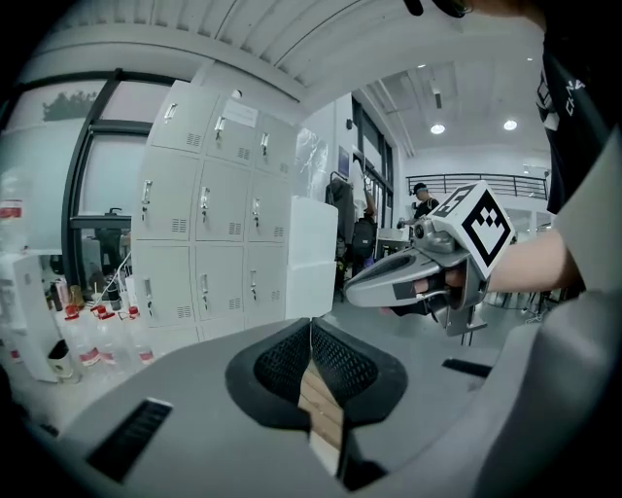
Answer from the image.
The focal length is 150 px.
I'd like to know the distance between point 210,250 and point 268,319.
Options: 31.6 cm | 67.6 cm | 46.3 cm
67.6 cm
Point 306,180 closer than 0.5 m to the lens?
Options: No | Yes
No
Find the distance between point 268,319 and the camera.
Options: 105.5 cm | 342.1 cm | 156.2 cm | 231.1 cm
105.5 cm
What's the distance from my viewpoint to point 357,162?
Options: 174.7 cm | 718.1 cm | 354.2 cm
174.7 cm
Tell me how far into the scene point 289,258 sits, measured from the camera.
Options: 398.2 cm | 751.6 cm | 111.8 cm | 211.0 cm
111.8 cm
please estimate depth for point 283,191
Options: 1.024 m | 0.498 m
1.024 m
